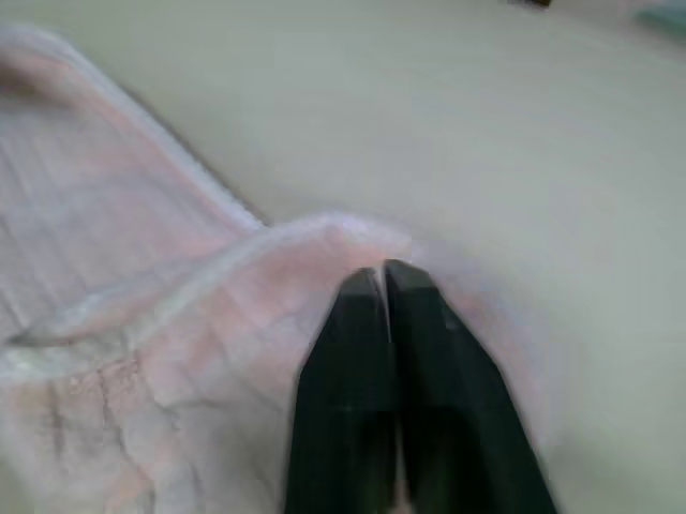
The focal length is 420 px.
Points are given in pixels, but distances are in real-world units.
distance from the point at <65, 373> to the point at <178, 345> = 0.031 metres.
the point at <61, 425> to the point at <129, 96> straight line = 0.195 metres.
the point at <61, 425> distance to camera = 0.109 metres.
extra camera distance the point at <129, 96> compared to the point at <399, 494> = 0.172 metres.
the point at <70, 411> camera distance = 0.111 metres.
